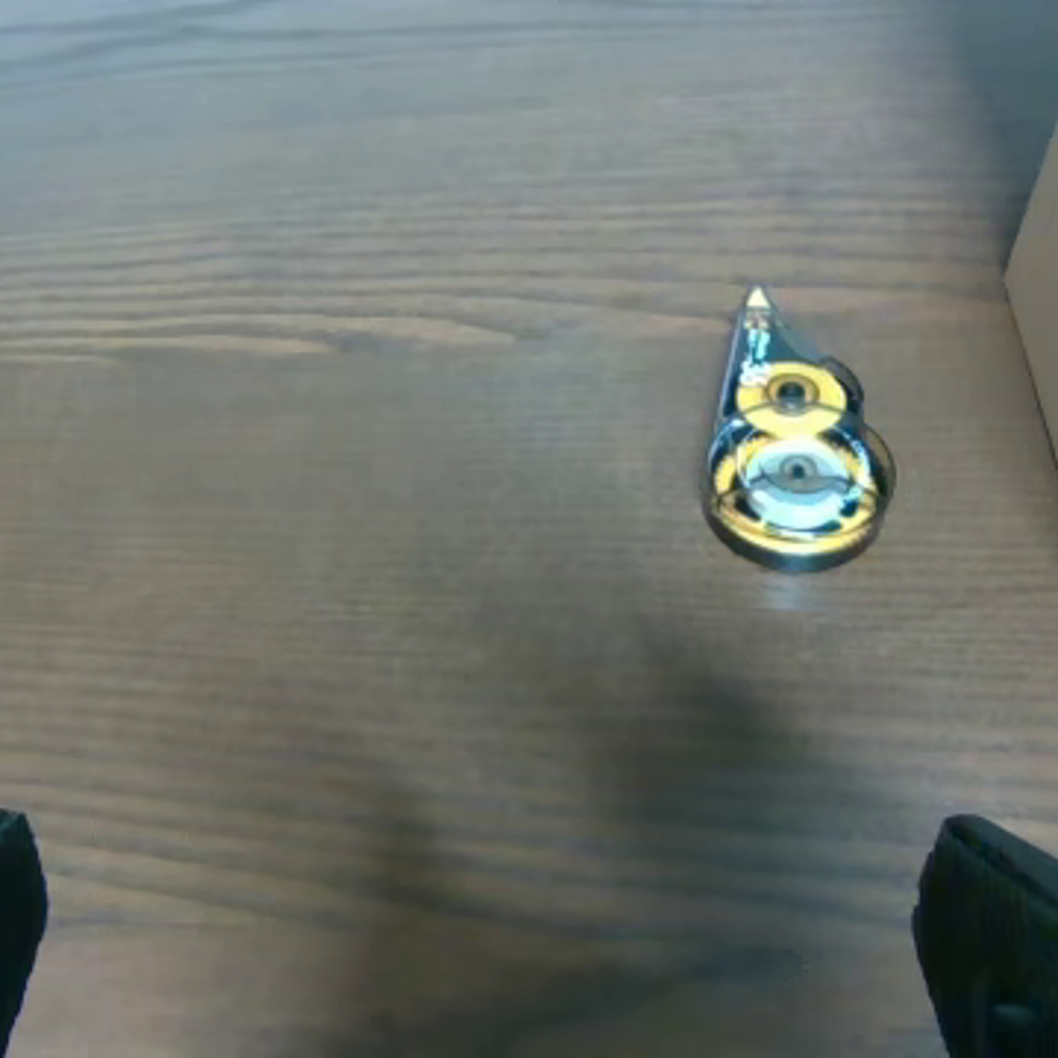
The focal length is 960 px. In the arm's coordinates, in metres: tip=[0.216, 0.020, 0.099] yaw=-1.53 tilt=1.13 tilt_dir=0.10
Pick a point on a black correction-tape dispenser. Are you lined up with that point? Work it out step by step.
Black correction-tape dispenser: at (800, 468)
Where the gripper would land if lowered vertically: below the picture
Offset right in the picture ≈ 0.073 m
Offset up in the picture ≈ 0.132 m
Picture right, in the arm's axes = (cos(yaw), sin(yaw)) = (cos(-1.53), sin(-1.53)) = (0.041, -0.999)
Picture up, in the arm's axes = (-sin(yaw), cos(yaw)) = (0.999, 0.041)
Move = offset right × picture right + offset up × picture up = 0.073 × (0.041, -0.999) + 0.132 × (0.999, 0.041) = (0.135, -0.068) m
Goal = tip + move = (0.216, 0.020) + (0.135, -0.068) = (0.351, -0.048) m
Length of the move = √(0.135² + (-0.068)²) = 0.151 m
Lined up (within 0.02 m)? 0.151 ≥ 0.02, so no
